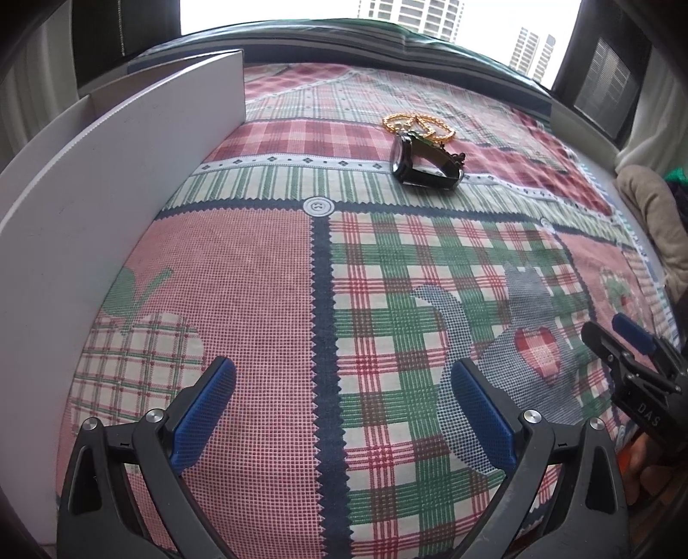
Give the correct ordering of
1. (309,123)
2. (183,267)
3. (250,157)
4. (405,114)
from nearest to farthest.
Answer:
1. (183,267)
2. (250,157)
3. (309,123)
4. (405,114)

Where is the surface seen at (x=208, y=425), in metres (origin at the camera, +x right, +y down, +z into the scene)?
(-0.048, 0.051, 0.078)

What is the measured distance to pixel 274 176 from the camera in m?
0.21

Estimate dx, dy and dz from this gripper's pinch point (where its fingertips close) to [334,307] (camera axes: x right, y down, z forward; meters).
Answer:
(-0.004, -0.022, 0.020)

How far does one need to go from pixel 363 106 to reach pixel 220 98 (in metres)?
0.21

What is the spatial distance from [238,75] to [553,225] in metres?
0.40

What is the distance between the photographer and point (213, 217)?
0.573 ft

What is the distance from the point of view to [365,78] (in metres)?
0.40

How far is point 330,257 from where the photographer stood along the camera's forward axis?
169 mm

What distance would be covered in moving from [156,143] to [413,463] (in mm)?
263

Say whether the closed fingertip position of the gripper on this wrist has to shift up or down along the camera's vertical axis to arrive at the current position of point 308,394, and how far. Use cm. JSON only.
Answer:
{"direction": "down", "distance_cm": 1.9}

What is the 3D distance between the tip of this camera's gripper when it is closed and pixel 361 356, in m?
0.01

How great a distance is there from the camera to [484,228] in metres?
0.20

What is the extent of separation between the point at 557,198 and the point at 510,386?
12.10 inches

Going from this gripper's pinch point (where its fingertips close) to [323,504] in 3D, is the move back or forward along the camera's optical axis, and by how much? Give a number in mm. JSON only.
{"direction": "back", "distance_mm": 43}

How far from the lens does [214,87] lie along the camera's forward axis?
0.607ft

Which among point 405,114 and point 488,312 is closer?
point 488,312

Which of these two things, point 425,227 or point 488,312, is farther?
point 425,227

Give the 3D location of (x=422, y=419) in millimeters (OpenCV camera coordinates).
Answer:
(40, 66, 115)

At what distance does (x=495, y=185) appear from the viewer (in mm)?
241

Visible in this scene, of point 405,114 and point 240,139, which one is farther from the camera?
point 405,114

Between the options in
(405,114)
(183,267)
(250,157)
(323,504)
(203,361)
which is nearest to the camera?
(323,504)

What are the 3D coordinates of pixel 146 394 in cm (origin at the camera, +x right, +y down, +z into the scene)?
(-10.4, 5.9, 10.4)

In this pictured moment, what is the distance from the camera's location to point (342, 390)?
12.3cm

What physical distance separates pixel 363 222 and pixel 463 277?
0.271 feet

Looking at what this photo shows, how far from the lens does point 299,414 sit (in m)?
0.11

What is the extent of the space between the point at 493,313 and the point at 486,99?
2.100 feet
